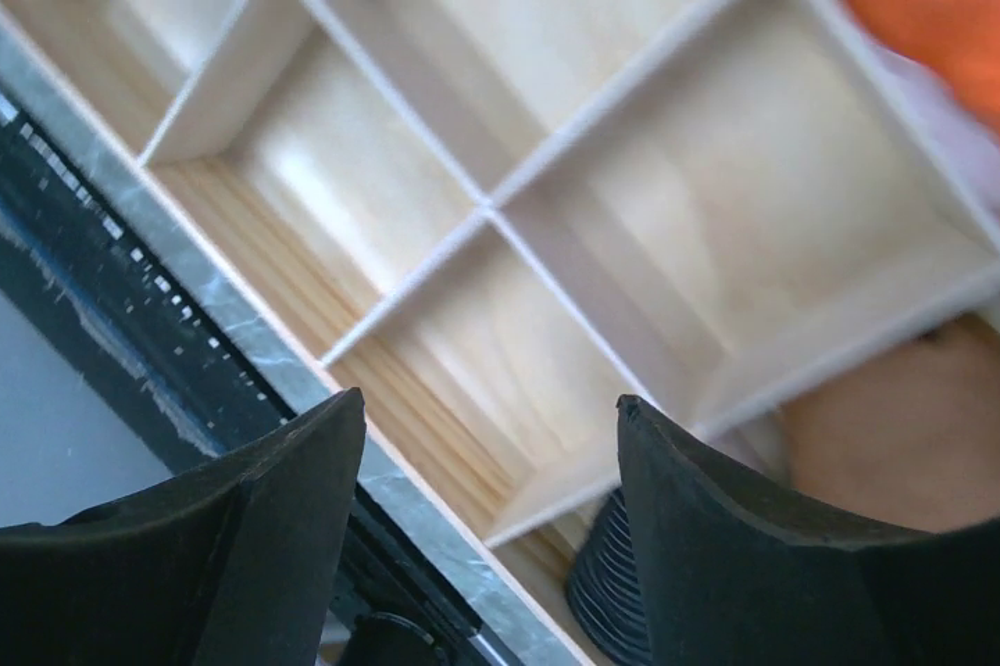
Question: Is the wooden tray at x=545, y=207 leftward or rightward of the gripper?
Answer: right

Question: please estimate depth for the wooden tray at x=545, y=207
Answer: approximately 24.0 cm

Question: Does the brown cloth roll at x=904, y=433 lie on the left-hand or right-hand side of the gripper?
Answer: right

Question: Forward distance along the approach axis, fingertips to the brown cloth roll at x=904, y=433?
Answer: approximately 1.9 cm

